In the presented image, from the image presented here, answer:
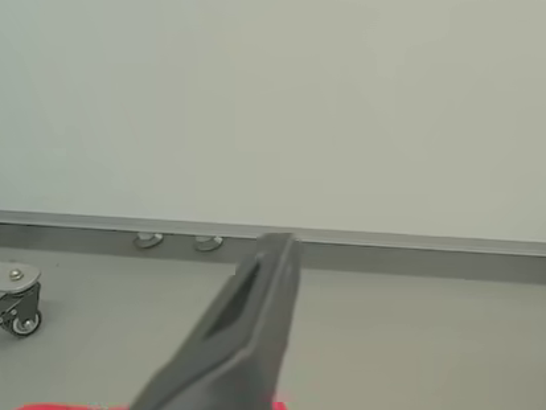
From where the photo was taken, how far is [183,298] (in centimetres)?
81.9

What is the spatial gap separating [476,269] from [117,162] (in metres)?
0.444

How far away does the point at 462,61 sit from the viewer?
60.2cm

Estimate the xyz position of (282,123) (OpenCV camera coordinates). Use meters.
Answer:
(0.013, -0.086, 0.705)

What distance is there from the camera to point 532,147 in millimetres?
626

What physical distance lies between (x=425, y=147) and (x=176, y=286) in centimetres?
36.1

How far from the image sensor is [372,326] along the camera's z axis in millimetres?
720

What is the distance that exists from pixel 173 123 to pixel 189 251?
0.212m

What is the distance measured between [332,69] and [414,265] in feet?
0.911

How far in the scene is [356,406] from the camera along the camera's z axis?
2.086 ft

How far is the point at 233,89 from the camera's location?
699 mm

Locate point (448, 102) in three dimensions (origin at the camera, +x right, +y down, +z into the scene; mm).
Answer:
(176, -102, 630)

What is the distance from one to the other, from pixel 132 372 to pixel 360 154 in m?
0.336

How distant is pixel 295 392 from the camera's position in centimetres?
66.6

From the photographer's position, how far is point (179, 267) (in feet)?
2.855

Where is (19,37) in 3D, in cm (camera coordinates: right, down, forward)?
(-26.2, -17.7, 74.5)

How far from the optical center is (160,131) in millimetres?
757
